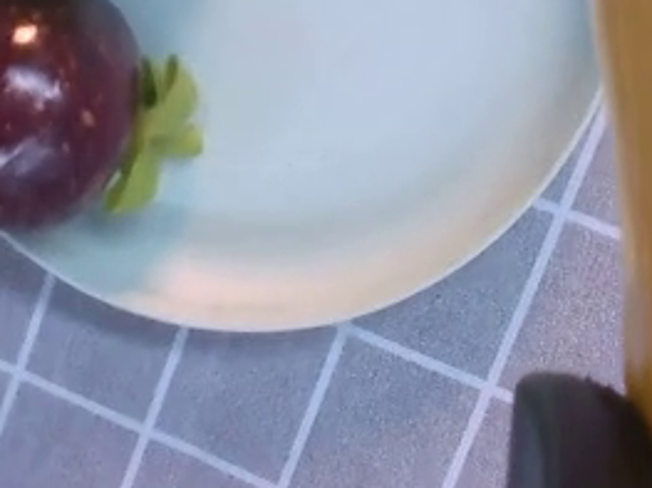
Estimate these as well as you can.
<question>Give a pixel on a small dark purple fruit, and its distance along the optical axis in meters.</question>
<answer>8,87, 0.325 m</answer>
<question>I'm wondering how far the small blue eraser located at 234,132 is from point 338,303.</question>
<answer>I don't see a small blue eraser.</answer>
